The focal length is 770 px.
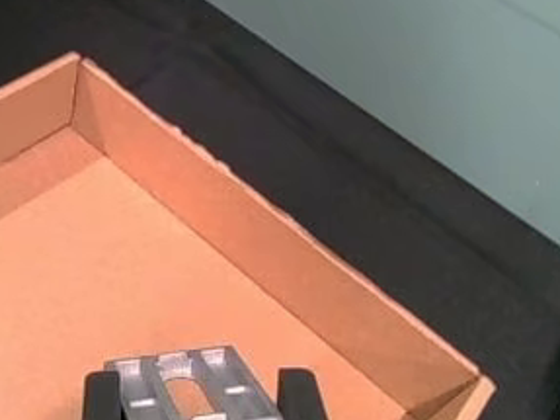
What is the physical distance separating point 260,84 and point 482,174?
1.232 ft

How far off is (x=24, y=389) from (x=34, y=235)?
0.064 m

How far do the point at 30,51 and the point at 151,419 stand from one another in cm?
25.6

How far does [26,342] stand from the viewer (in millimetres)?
264

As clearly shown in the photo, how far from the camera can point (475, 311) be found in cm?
34.4

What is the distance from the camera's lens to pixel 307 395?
15.8cm

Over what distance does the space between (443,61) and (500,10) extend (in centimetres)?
6.8

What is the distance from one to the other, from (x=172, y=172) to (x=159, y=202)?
20mm

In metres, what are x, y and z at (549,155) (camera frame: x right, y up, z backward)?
(0.214, 0.046, -0.667)

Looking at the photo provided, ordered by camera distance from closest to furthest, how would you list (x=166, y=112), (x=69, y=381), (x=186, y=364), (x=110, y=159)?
1. (x=186, y=364)
2. (x=69, y=381)
3. (x=110, y=159)
4. (x=166, y=112)

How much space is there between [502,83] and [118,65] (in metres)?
0.385

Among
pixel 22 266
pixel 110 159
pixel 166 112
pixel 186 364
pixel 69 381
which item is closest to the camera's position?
pixel 186 364

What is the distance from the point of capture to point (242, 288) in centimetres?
31.0

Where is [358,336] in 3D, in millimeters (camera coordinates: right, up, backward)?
(27, -46, -296)

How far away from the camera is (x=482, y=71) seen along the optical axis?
658mm

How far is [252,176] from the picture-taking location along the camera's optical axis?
0.351 metres

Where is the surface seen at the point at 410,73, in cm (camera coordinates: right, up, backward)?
(11.3, 12.1, -69.9)

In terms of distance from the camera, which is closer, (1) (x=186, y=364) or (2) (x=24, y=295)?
(1) (x=186, y=364)

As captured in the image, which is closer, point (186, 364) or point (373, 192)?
point (186, 364)

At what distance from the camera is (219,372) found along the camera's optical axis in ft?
0.534

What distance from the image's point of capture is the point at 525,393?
1.068ft

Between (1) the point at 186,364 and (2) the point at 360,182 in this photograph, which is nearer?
(1) the point at 186,364

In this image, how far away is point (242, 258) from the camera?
0.310 m
